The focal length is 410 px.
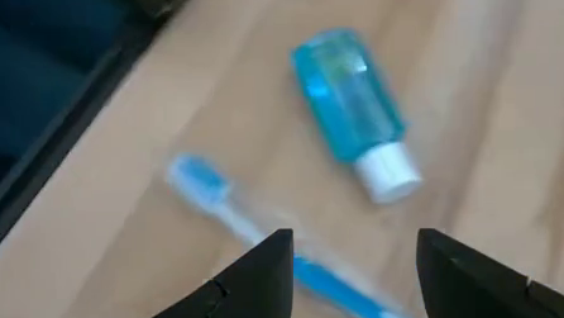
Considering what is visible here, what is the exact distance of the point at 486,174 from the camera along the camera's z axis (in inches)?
7.55

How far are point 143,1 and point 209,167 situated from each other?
0.098 m

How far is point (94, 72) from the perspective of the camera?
0.751 feet

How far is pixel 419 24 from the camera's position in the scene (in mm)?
232

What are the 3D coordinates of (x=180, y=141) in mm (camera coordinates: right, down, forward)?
(-50, -9, 208)

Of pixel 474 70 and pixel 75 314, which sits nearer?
pixel 75 314

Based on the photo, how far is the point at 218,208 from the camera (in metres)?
0.185

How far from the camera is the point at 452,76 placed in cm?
21.6

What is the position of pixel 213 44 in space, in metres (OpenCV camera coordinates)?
(-0.038, -0.063, 0.232)

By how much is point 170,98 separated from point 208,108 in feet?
0.070

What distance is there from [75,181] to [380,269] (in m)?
0.149

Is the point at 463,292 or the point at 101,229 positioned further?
the point at 101,229

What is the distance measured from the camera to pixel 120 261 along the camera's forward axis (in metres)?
0.185

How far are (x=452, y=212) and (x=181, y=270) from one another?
0.126 m

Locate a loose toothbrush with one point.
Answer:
(301, 276)

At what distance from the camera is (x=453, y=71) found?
0.714 ft

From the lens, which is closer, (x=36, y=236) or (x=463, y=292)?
(x=463, y=292)

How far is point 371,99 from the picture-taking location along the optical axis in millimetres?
189
